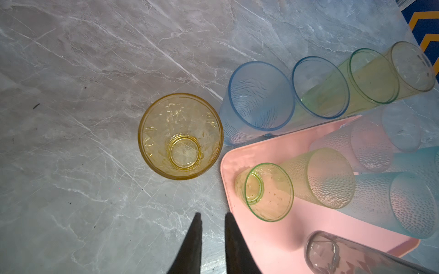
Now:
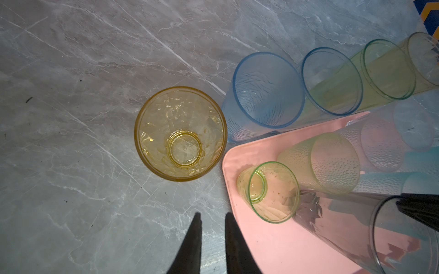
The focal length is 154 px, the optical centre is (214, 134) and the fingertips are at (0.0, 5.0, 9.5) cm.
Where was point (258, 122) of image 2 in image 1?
[253, 125]
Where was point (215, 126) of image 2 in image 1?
[212, 130]
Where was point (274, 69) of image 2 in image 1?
[266, 76]
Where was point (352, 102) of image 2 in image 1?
[340, 106]
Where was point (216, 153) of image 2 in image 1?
[213, 154]
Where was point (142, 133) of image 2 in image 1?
[146, 136]
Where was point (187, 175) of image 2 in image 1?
[187, 175]
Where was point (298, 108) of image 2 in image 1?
[289, 112]
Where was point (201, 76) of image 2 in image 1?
[200, 82]
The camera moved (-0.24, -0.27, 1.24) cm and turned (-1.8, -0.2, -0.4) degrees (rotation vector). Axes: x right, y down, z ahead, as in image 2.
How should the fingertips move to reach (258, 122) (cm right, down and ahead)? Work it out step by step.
In image 1: (253, 125)
Lens distortion: small
With the camera's turn undone = (253, 125) rotated by (1.8, 0.2, 0.4) degrees = (254, 120)
Parallax in x = 254 - 258 = -4 px, too small to triangulate
Estimated depth ≈ 15.3 cm
Right of the camera = (x - centre x) * depth / focal length = (258 - 214) * 15.3 / 154 = 4.4 cm
Down from the camera = (y - centre y) * depth / focal length = (122 - 134) * 15.3 / 154 = -1.2 cm
Offset = (right, down, depth) - fingertips = (4.4, -1.2, 15.3) - (0.0, 5.0, 9.5) = (4.4, -6.2, 5.8) cm
Between the fingers? no
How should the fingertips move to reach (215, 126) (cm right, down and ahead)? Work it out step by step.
In image 1: (212, 130)
Lens distortion: small
With the camera's turn undone = (212, 130) rotated by (1.8, 0.2, 0.4) degrees = (213, 125)
Parallax in x = 213 - 215 = -2 px, too small to triangulate
Estimated depth ≈ 16.3 cm
Right of the camera = (x - centre x) * depth / focal length = (215 - 214) * 16.3 / 154 = 0.1 cm
Down from the camera = (y - centre y) * depth / focal length = (126 - 134) * 16.3 / 154 = -0.8 cm
Offset = (right, down, depth) - fingertips = (0.1, -0.8, 16.3) - (0.0, 5.0, 9.5) = (0.1, -5.8, 6.8) cm
Between the fingers? no
